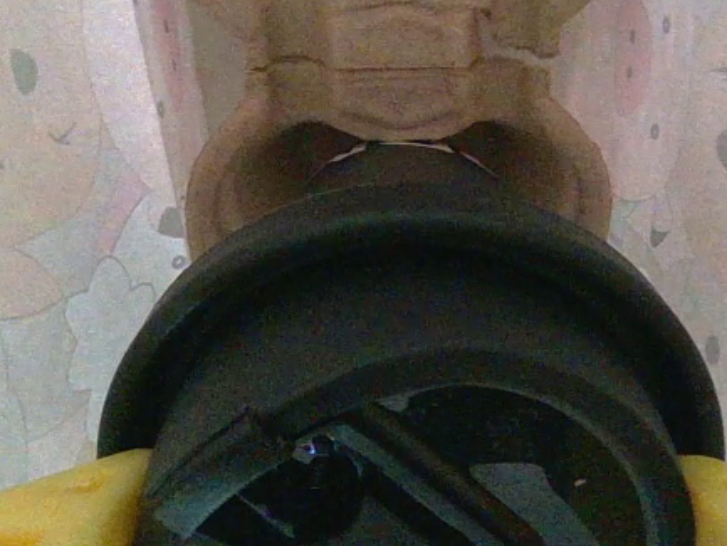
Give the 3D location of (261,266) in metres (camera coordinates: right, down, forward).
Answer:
(-0.012, -0.001, 0.081)

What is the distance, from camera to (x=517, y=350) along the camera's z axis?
6.8 cm

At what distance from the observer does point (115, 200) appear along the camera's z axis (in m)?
0.13

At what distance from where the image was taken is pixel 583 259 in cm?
7.8

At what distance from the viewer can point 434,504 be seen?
7.3 cm

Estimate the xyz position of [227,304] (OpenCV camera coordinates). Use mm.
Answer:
(-17, 4, 84)

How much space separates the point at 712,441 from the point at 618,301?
2.7 cm

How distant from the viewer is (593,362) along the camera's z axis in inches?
2.83

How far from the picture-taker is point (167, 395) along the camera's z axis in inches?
3.55

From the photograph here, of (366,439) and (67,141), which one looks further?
(67,141)

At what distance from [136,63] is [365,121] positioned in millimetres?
51

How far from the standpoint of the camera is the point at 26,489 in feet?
0.27

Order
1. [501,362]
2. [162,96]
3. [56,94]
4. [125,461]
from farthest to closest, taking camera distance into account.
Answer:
[162,96]
[56,94]
[125,461]
[501,362]

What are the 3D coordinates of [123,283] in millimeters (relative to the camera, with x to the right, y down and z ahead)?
(-49, 2, 138)

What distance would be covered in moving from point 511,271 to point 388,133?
0.08 metres

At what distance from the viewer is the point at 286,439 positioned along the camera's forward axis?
0.07m

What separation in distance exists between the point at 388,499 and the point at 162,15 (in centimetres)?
11.4

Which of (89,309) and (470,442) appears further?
(89,309)

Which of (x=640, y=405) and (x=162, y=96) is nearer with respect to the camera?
(x=640, y=405)

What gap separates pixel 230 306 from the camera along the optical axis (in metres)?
0.08

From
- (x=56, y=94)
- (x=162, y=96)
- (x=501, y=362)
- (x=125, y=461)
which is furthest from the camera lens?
(x=162, y=96)

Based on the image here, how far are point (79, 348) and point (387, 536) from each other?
7.6 centimetres

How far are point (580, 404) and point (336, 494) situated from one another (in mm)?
28
